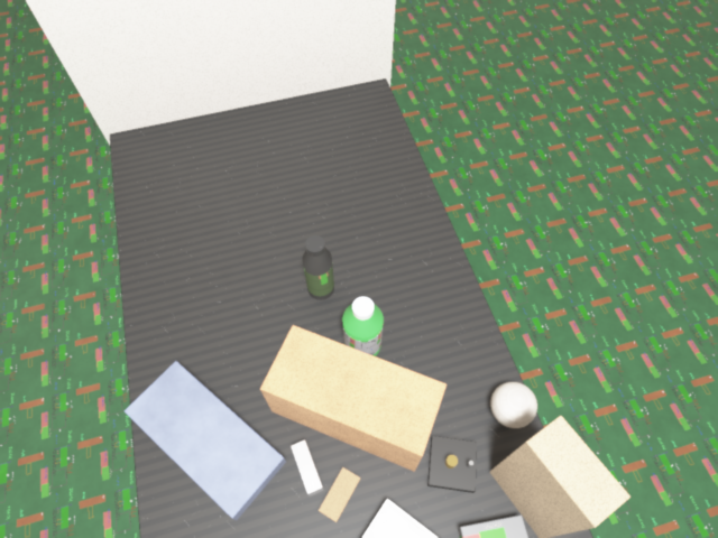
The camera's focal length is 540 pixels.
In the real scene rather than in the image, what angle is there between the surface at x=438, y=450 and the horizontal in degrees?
1

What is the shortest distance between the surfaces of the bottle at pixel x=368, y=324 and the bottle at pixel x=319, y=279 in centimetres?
7.3

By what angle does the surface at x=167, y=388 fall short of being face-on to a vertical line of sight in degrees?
0

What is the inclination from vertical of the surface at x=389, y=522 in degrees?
90

